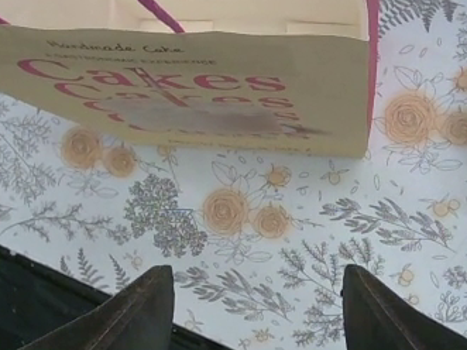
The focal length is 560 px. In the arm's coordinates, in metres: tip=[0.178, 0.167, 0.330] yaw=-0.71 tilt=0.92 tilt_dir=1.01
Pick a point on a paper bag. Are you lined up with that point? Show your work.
Paper bag: pixel (263, 47)
Spot straight below the gripper: (336, 243)
Gap right in the picture ≈ -0.011 m
Gap up in the picture ≈ 0.083 m
Picture right, in the arm's axes = (cos(yaw), sin(yaw)) = (cos(-0.71), sin(-0.71)) = (0.758, -0.652)
Picture up, in the arm's axes = (-sin(yaw), cos(yaw)) = (0.652, 0.758)
Move = gap right * picture right + gap up * picture up = -0.011 * (0.758, -0.652) + 0.083 * (0.652, 0.758) = (0.046, 0.070) m
Target = tip + move = (0.178, 0.167) + (0.046, 0.070) = (0.224, 0.237) m
Distance to move = sqrt(0.046^2 + 0.070^2) = 0.084 m
Lined up (within 0.02 m)? 0.084 >= 0.02, so no
